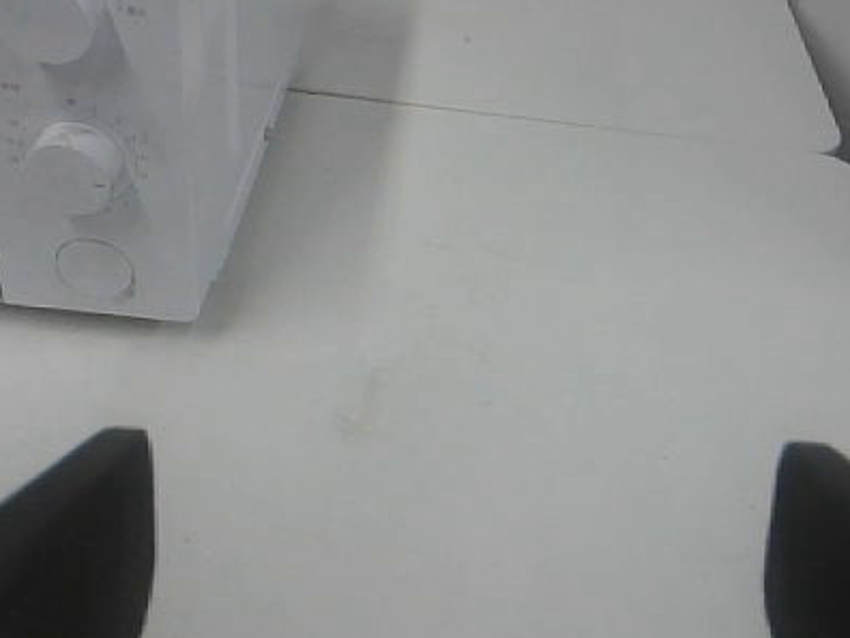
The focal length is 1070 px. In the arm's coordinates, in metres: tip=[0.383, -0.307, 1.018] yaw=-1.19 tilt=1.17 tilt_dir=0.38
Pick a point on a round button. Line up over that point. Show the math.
Round button: pixel (95, 269)
Going straight down, the gripper lands: below the picture
Offset right in the picture: about -0.163 m
Offset up in the picture: about 0.281 m
Picture right, in the arm's axes = (cos(yaw), sin(yaw)) = (cos(-1.19), sin(-1.19)) = (0.372, -0.928)
Picture up, in the arm's axes = (-sin(yaw), cos(yaw)) = (0.928, 0.372)
Move = offset right * picture right + offset up * picture up = -0.163 * (0.372, -0.928) + 0.281 * (0.928, 0.372) = (0.200, 0.256) m
Target = tip + move = (0.383, -0.307) + (0.200, 0.256) = (0.583, -0.051) m
Distance to move = sqrt(0.200^2 + 0.256^2) = 0.325 m
Lined up already (within 0.02 m)? 0.325 >= 0.02, so no
